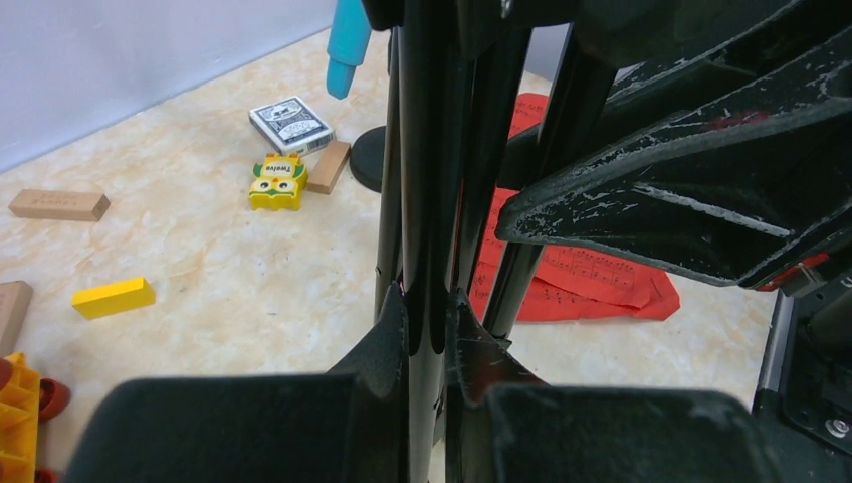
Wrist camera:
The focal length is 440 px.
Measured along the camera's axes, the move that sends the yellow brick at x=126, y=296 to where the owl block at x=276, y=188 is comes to 9 centimeters to the right, 10 centimeters up and 9 centimeters forward.
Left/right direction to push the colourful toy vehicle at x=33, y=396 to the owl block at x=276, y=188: right.
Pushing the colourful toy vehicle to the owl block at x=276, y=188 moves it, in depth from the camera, farther
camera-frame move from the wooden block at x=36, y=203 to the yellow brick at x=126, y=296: 13 centimeters to the right, 8 centimeters down and 6 centimeters back
